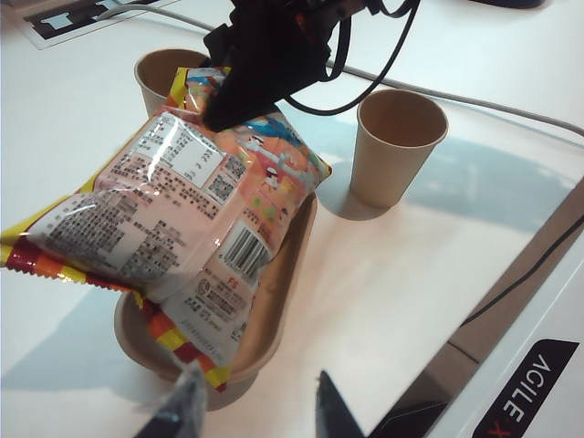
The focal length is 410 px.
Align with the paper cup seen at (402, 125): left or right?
right
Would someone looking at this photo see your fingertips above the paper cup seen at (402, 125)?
no
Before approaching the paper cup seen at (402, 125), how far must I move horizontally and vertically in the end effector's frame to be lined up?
102 millimeters right, 31 millimeters down
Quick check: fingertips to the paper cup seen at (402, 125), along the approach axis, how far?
317 millimeters
